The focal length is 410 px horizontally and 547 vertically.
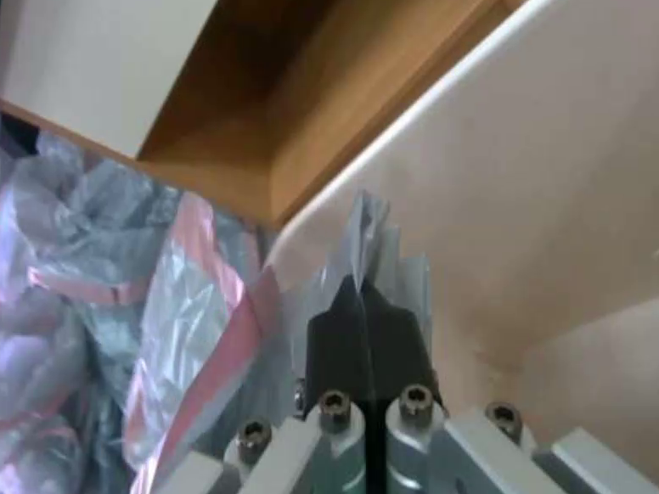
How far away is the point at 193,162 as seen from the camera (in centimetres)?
56.7

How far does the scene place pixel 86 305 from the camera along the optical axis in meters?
0.780

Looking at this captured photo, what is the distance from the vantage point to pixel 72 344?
766mm

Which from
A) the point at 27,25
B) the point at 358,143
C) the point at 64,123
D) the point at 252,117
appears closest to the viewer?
the point at 27,25

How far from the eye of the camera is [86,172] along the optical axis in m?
0.996

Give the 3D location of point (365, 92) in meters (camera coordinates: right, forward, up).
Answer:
(0.046, 0.531, 0.149)

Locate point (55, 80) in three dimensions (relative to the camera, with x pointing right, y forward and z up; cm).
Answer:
(-27.5, 41.1, 12.6)

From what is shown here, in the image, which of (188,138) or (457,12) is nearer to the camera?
(457,12)

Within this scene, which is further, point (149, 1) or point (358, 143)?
point (358, 143)

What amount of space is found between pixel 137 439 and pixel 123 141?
0.386 metres

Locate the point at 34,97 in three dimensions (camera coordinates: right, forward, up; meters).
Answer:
(-0.303, 0.419, 0.115)

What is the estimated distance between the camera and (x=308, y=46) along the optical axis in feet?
2.122

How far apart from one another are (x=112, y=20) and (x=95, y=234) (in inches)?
23.10

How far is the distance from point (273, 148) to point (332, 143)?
0.458ft

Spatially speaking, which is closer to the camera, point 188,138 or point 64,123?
point 64,123

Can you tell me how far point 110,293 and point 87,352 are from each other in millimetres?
182

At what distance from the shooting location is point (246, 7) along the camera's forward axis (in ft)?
2.448

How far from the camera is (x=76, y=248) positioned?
76.3 cm

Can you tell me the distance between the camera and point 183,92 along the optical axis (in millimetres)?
606

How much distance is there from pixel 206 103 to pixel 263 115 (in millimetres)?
107

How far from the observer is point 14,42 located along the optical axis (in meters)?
0.375

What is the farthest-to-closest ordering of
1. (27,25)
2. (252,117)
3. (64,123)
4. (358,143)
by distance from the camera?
(252,117)
(358,143)
(64,123)
(27,25)

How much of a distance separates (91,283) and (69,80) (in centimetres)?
35.3
